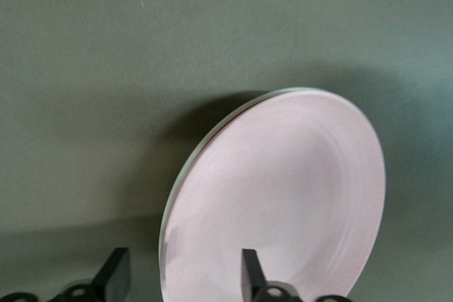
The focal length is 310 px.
* **the pink plate @ (284, 182) from gripper fingertips (meters):** 0.100
